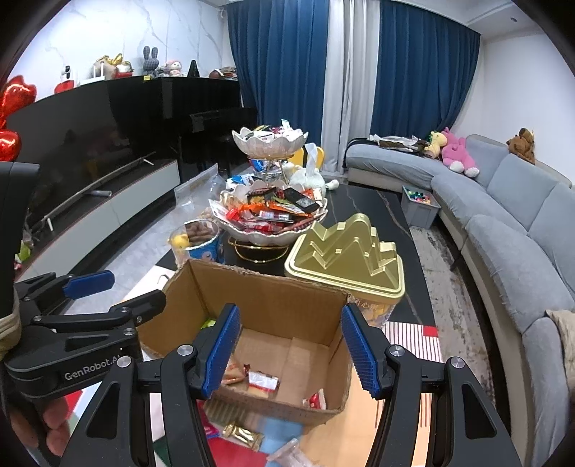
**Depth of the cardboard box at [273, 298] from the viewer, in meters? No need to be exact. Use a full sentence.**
From where the picture was taken, the cardboard box at [273, 298] is about 0.30m away.

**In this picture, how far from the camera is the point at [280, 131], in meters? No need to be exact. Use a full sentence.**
From the viewpoint of this photo, the point at [280, 131] is 0.56m away.

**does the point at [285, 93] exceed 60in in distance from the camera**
Yep

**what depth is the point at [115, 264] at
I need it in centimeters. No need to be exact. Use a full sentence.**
The distance between the lens and the point at [115, 264] is 107cm.

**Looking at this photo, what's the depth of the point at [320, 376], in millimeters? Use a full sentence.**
The point at [320, 376] lies at roughly 303mm from the camera.

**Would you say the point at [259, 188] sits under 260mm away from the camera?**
Nope

